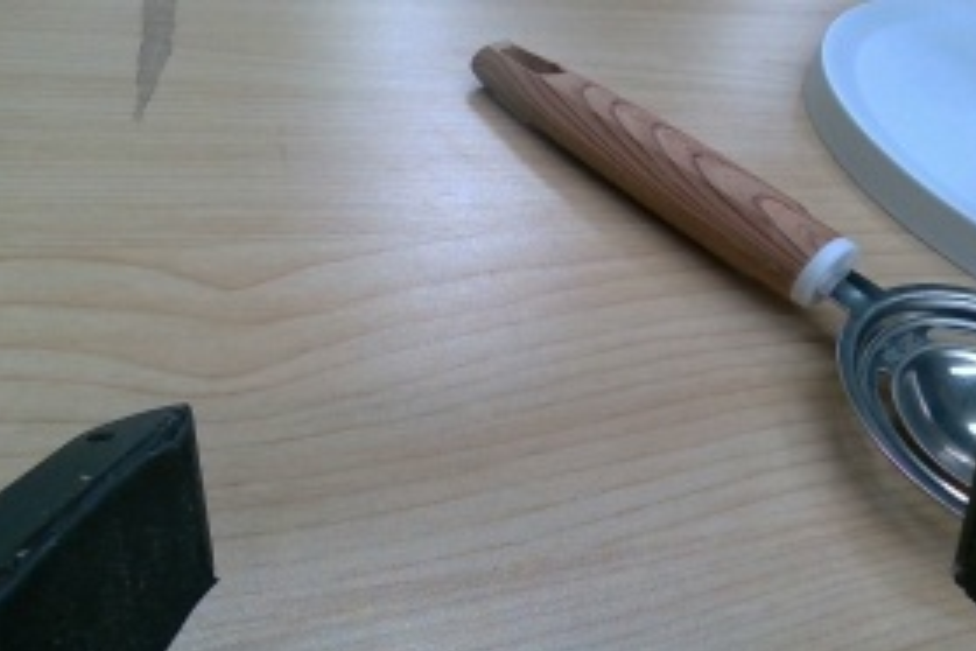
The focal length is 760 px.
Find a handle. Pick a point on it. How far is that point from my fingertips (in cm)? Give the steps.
Where the fingertips would meet: at (571, 433), depth ≈ 11.2 cm
Handle: at (708, 197), depth ≈ 18.0 cm
Forward = object depth − fingertip depth = 18.0 − 11.2 = 6.8 cm
Right of the fingertips ≈ 3.9 cm
Down from the fingertips ≈ -5.5 cm
Distance = √(forward² + right² + down²) = √(6.8² + 3.9² + (-5.5)²) = 9.6 cm
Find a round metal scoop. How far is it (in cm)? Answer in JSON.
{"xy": [953, 355], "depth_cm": 16.2}
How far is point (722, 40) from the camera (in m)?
0.273
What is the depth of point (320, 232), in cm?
17.3
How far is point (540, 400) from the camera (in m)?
0.152
